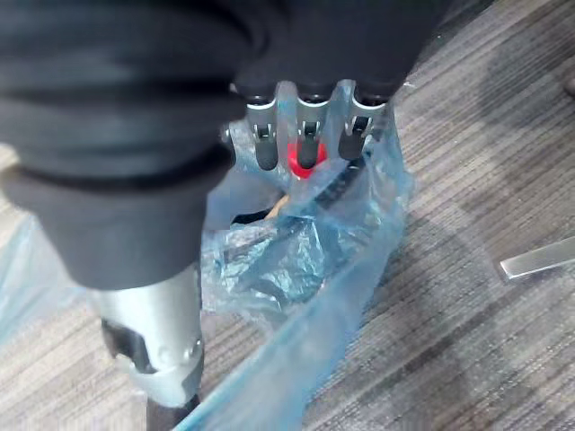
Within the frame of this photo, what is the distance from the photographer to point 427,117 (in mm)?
439

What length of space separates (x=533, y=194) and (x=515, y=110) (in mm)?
146

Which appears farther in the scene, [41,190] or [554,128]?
[554,128]

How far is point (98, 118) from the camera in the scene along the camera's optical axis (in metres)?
0.039

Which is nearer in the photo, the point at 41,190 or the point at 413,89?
the point at 41,190

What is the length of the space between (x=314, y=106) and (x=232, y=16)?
0.099m

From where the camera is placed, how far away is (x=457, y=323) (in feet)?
0.987

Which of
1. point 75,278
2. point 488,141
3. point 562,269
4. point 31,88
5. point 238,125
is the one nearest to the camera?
point 31,88

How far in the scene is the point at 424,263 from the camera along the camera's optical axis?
1.117ft

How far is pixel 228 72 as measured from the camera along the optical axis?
4.8 centimetres

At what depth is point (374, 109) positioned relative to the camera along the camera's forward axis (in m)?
0.119

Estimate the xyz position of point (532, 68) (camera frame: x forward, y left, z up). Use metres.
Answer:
(0.419, -0.399, 0.246)

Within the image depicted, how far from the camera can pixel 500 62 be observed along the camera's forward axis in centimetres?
44.2

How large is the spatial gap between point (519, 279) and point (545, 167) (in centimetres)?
16.1

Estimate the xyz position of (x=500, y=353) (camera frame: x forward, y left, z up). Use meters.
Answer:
(0.277, -0.228, -0.133)

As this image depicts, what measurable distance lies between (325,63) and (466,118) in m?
0.468

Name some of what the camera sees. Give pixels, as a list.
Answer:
- blue plastic bag [296,259]
- red cap [296,167]

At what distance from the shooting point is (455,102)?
435 mm
